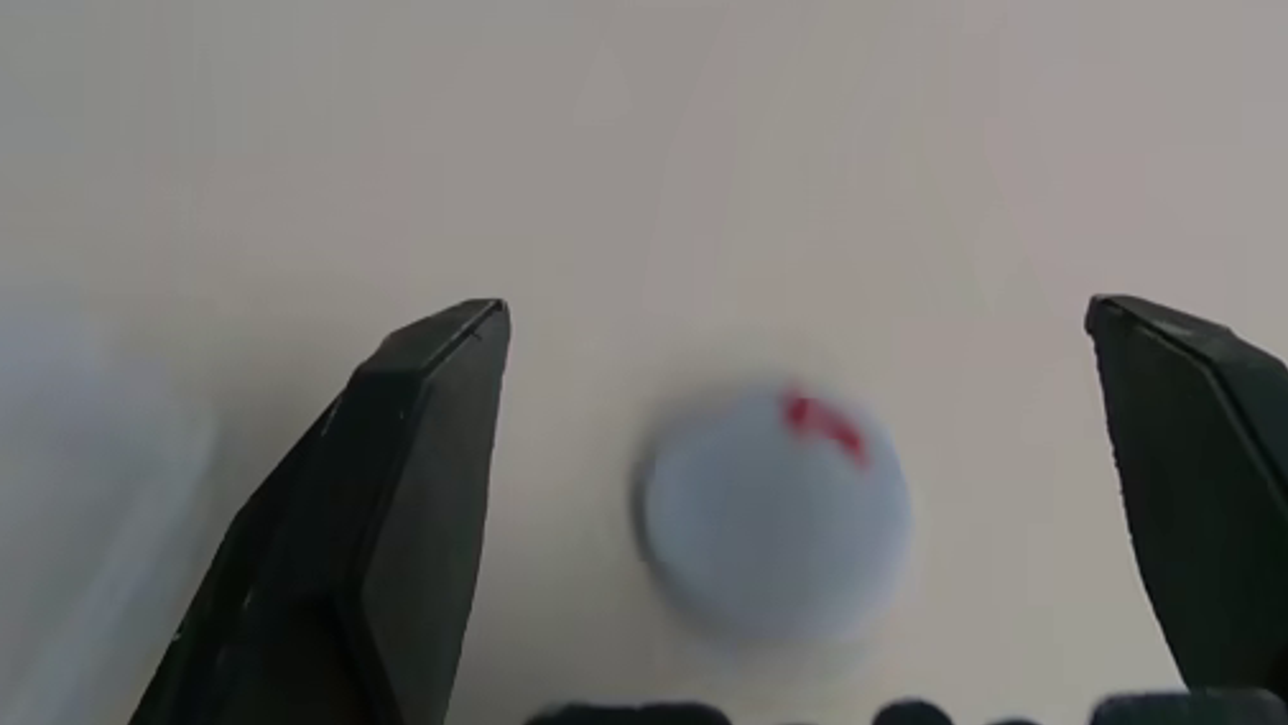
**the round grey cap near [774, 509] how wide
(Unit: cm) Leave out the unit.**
5.1

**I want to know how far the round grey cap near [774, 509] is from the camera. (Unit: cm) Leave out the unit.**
18.2

